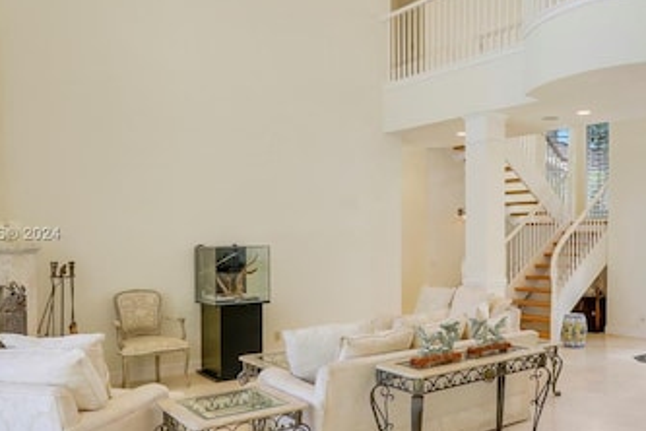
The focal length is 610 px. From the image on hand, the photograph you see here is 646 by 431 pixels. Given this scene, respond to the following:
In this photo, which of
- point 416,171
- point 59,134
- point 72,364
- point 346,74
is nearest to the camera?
point 72,364

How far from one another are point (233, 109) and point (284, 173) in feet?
3.10

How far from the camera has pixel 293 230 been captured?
7.73 metres

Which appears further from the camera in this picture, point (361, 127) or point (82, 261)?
point (361, 127)

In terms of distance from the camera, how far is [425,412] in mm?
4323

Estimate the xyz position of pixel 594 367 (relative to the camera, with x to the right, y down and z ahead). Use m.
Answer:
(3.19, 1.80, 6.74)

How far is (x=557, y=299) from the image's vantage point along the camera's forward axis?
330 inches

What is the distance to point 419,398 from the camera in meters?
3.66

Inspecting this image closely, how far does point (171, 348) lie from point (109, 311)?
0.79 meters

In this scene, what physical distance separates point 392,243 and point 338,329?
437 cm

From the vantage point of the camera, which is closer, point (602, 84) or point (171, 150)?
point (602, 84)

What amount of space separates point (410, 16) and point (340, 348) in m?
6.00

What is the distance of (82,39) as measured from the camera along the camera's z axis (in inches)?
255

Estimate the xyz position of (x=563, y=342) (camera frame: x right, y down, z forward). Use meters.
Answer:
(3.39, 1.80, 8.16)

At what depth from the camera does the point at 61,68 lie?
635 centimetres

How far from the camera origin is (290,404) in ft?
12.5

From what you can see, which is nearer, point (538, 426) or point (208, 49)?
point (538, 426)

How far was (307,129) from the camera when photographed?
7875 mm

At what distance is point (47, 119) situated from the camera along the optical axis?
6.26 meters

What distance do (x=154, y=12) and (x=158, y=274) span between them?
107 inches

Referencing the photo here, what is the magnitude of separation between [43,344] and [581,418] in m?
4.09

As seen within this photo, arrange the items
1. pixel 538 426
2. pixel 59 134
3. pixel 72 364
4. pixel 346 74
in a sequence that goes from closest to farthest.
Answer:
pixel 72 364 → pixel 538 426 → pixel 59 134 → pixel 346 74

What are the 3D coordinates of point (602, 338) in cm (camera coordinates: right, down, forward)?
(418, 185, 857)
